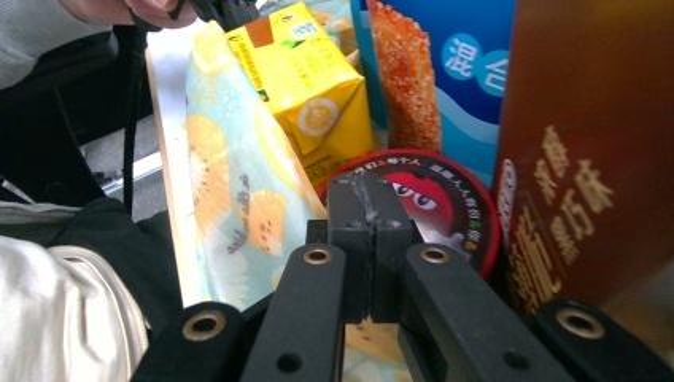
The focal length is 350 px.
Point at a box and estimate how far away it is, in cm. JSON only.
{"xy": [310, 85], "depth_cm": 11.5}
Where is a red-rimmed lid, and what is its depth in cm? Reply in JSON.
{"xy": [445, 199], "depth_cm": 11.7}
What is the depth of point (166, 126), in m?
0.302
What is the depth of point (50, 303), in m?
0.211
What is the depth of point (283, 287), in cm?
6.2
